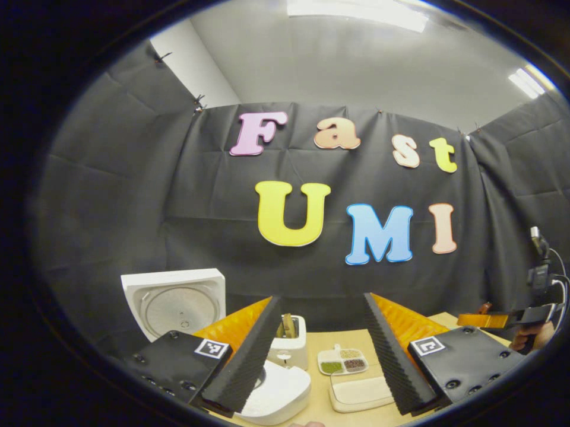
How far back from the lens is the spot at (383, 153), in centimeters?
87.4 cm
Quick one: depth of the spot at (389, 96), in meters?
1.763 m
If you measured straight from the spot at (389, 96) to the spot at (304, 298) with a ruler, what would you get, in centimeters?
273.4 cm
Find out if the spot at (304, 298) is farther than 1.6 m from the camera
nope
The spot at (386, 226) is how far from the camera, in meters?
0.812 m
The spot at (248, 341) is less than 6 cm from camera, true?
nope
